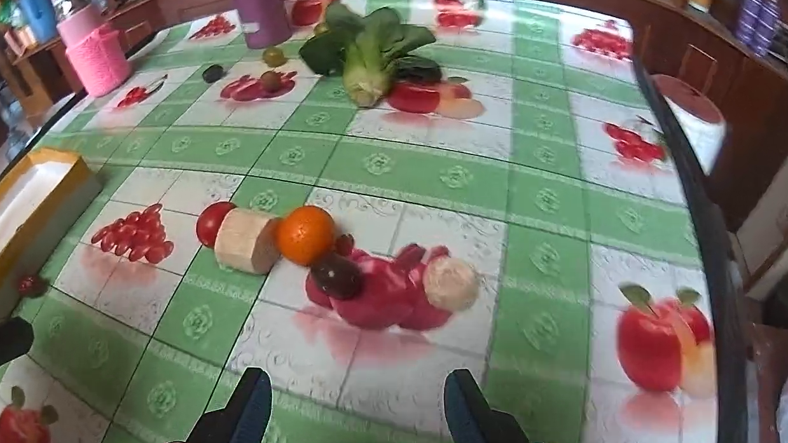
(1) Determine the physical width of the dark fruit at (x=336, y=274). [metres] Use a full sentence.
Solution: The span of the dark fruit at (x=336, y=274) from edge to edge is 0.029 m.
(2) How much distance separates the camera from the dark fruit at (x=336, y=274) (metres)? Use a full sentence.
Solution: In camera coordinates, the dark fruit at (x=336, y=274) has a depth of 0.207 m.
